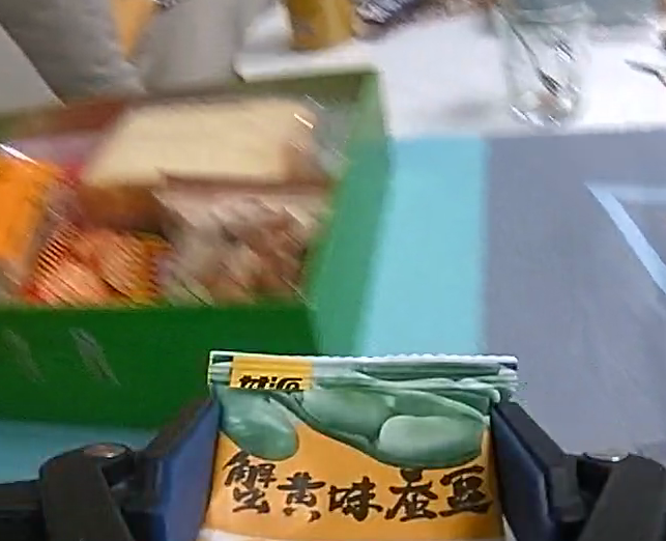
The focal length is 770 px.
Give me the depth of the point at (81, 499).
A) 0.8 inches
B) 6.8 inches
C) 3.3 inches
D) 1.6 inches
C) 3.3 inches
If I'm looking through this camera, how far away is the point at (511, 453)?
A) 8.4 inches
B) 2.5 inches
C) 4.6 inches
C) 4.6 inches
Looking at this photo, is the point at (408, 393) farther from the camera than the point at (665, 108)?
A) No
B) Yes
A) No
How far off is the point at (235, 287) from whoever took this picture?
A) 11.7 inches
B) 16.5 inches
A) 11.7 inches
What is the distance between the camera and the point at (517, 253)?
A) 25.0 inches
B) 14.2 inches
B) 14.2 inches
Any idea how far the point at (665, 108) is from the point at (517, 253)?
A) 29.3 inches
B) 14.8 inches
B) 14.8 inches
